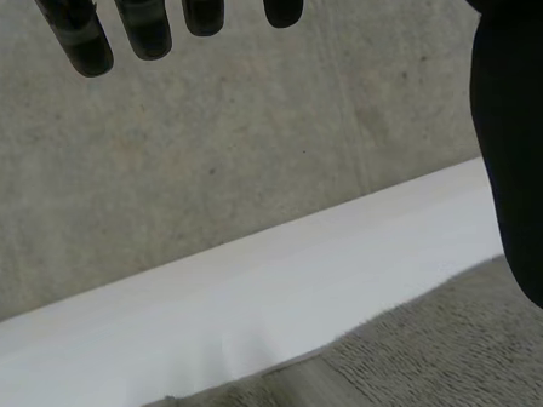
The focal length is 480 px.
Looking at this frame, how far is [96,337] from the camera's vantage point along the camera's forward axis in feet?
1.436

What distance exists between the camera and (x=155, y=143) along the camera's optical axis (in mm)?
629

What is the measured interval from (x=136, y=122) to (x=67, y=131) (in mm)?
83

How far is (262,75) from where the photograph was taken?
2.120ft

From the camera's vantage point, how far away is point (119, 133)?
61.8 cm

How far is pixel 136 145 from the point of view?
62.4 centimetres

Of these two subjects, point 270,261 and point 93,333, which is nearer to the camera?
point 93,333

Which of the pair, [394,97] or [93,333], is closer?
[93,333]

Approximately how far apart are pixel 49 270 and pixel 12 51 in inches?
10.66

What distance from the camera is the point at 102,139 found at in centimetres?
61.4

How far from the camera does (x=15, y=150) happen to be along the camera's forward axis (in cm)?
59.5

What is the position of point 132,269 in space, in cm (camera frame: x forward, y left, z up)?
(64.2, 18.3, -8.8)

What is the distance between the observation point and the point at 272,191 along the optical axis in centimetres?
66.9

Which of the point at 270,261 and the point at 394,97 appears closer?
the point at 270,261

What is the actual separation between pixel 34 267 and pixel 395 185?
1.654ft

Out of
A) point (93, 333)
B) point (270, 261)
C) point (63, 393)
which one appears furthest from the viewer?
point (270, 261)

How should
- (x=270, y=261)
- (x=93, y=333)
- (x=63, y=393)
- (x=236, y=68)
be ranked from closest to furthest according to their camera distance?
1. (x=63, y=393)
2. (x=93, y=333)
3. (x=270, y=261)
4. (x=236, y=68)

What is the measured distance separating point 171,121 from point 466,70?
0.443m

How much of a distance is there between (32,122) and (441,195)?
515mm

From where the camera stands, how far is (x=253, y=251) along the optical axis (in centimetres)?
58.8

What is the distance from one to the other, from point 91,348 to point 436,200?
41.7cm

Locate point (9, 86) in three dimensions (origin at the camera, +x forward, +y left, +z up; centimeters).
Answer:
(58.5, 31.3, 14.0)

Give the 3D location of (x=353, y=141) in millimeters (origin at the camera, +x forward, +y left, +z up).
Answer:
(686, -119, 90)
